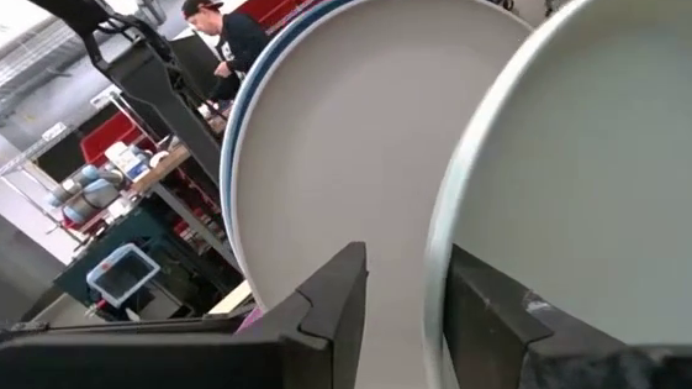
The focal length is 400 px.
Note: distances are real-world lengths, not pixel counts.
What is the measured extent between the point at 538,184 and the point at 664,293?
80 mm

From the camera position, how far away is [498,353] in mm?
68

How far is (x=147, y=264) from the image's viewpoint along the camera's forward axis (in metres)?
2.312

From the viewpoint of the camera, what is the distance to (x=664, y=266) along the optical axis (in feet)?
0.508

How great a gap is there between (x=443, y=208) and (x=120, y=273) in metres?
2.584

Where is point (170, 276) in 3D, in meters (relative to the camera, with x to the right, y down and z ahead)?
(-1.108, 0.515, 2.568)

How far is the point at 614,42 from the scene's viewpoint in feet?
0.420

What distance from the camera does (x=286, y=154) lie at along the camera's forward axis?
236mm

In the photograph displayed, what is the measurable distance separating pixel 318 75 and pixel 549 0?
3472mm

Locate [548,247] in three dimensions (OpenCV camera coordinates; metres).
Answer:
(0.073, 0.019, 0.141)

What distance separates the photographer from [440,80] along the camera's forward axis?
0.790ft

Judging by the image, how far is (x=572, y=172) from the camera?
139 millimetres

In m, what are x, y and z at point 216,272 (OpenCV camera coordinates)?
(-0.835, 0.501, 2.614)

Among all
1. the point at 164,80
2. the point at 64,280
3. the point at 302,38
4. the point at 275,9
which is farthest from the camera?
the point at 275,9

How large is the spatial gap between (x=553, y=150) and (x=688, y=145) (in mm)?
65

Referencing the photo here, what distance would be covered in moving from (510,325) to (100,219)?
268.0 centimetres

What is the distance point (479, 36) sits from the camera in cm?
23.8

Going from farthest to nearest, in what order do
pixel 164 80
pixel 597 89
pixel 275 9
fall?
pixel 275 9
pixel 164 80
pixel 597 89

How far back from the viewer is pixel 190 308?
8.752 feet

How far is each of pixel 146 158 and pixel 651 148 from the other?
2520 millimetres

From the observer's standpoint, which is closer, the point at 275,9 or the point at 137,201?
the point at 137,201

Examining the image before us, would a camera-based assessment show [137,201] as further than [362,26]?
Yes

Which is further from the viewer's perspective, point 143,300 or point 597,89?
point 143,300
